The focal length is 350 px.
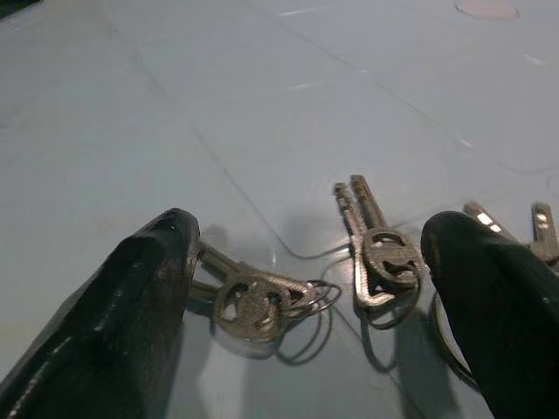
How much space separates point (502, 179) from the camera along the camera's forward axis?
159 millimetres

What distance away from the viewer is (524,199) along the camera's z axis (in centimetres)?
15.0

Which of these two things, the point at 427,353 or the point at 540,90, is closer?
the point at 427,353

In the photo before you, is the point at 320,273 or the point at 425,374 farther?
the point at 320,273

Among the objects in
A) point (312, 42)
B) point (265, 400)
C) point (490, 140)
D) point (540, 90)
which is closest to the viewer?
point (265, 400)

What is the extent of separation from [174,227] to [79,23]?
298 mm

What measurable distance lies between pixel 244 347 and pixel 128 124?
141 millimetres

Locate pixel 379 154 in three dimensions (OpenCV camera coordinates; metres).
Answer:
(0.048, -0.024, 0.172)

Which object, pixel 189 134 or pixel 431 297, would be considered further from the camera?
pixel 189 134

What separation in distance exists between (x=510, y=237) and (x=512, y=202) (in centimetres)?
2.3

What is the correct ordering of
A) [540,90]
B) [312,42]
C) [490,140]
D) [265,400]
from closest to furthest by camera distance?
[265,400] < [490,140] < [540,90] < [312,42]

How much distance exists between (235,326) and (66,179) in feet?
0.358

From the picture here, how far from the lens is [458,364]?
0.339ft

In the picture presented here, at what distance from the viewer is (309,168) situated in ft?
0.543

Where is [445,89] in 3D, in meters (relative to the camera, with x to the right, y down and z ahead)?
(0.101, -0.069, 0.215)

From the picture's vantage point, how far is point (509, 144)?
17.7 cm

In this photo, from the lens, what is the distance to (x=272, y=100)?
0.683 ft

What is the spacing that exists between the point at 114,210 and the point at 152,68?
0.429 feet

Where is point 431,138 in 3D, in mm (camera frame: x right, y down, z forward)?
(77, -33, 181)

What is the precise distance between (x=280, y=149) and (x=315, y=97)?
5.4 cm

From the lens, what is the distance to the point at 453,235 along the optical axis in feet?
0.290

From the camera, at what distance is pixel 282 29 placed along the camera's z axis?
0.282m

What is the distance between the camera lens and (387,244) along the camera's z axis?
0.129 metres
